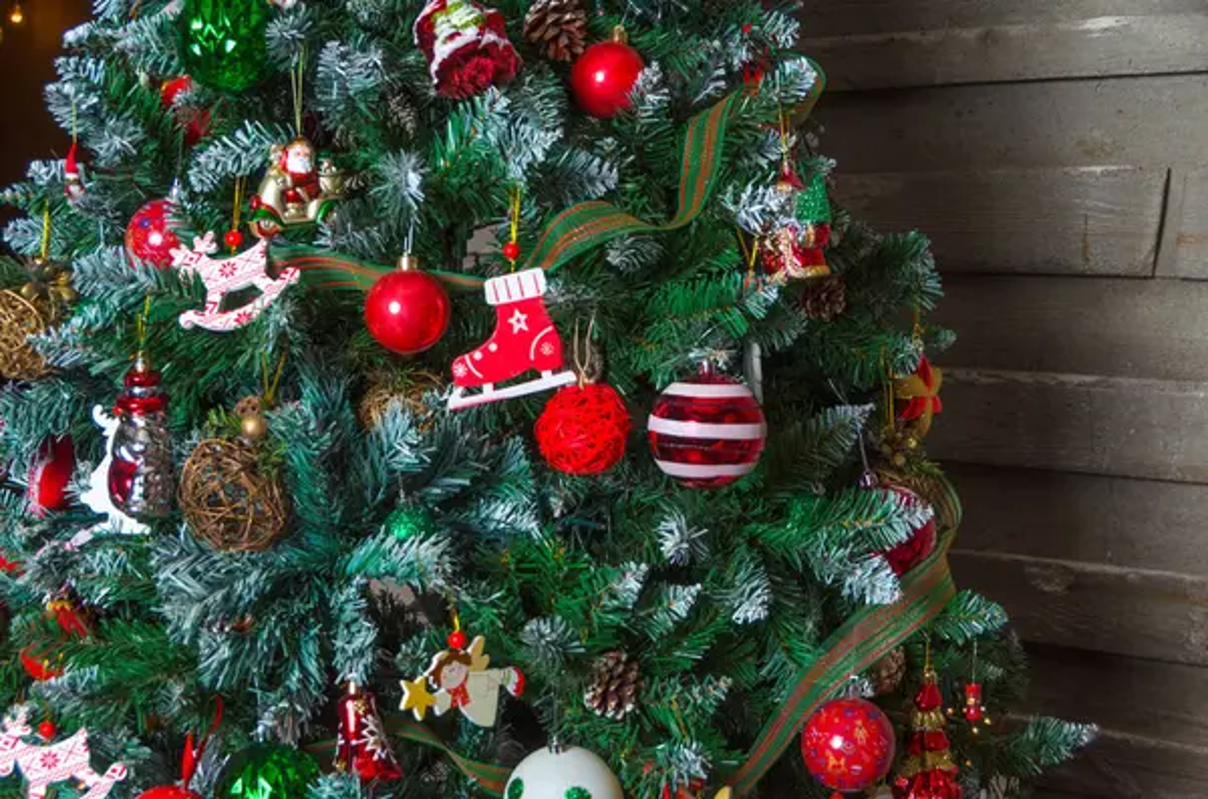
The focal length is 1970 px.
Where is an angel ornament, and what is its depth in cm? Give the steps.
Location: (462, 683)
Edges: (403, 691), (522, 675)
Size in pixels = √((522 − 403)² + (691 − 675)²) = 120 px
Actual size ≈ 8.3 cm
Depth = focal length × actual size / size in pixels = 1970 × 8.3 / 120 = 136.3 cm
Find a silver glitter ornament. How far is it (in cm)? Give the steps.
Location: (141, 447)
Edges: (139, 355), (141, 518)
Size in pixels = √((141 − 139)² + (518 − 355)²) = 163 px
Actual size ≈ 11.5 cm
Depth = focal length × actual size / size in pixels = 1970 × 11.5 / 163 = 139.0 cm
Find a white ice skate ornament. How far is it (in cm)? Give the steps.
Location: (512, 345)
Edges: (484, 403), (544, 272)
Size in pixels = √((544 − 484)² + (403 − 272)²) = 144 px
Actual size ≈ 9.9 cm
Depth = focal length × actual size / size in pixels = 1970 × 9.9 / 144 = 135.4 cm
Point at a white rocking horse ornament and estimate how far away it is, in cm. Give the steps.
Location: (230, 282)
Edges: (172, 264), (294, 282)
Size in pixels = √((294 − 172)² + (282 − 264)²) = 123 px
Actual size ≈ 8.4 cm
Depth = focal length × actual size / size in pixels = 1970 × 8.4 / 123 = 134.5 cm
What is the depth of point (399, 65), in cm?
138.3
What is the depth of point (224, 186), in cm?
145.2
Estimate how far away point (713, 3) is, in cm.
150.3
